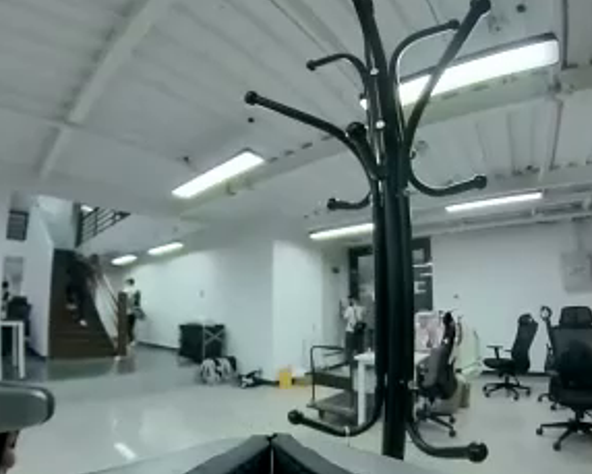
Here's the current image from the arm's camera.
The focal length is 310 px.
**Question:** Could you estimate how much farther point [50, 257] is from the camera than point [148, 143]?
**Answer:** 5.3 ft

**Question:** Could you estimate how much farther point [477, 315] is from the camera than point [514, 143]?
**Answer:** 5.9 ft

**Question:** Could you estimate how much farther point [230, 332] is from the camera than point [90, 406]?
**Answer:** 7.1 ft

